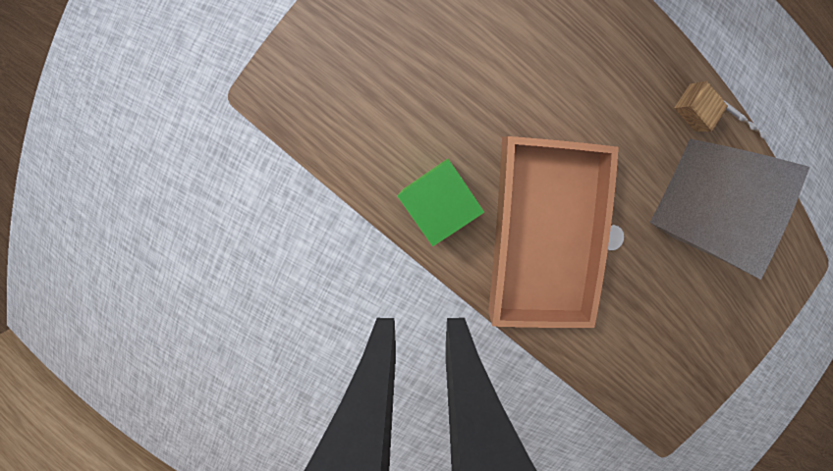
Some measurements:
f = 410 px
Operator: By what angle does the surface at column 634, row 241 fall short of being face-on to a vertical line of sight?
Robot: 0°.
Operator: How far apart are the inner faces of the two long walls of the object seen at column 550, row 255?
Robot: 0.07 meters.
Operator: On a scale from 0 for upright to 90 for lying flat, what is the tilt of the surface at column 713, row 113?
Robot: 90°.
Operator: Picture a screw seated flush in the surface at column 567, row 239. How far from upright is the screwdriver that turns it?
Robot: 0°.
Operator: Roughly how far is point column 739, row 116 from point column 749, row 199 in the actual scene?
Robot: 0.11 meters.
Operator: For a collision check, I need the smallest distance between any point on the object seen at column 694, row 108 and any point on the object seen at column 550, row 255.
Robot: 0.08 meters.
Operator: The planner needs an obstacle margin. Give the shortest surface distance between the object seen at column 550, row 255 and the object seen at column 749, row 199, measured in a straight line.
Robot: 0.05 meters.
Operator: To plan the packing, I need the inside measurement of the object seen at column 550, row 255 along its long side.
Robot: 0.13 meters.
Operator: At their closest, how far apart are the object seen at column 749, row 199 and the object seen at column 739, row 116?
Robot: 0.04 meters.
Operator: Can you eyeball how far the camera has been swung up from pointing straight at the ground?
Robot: 13°.
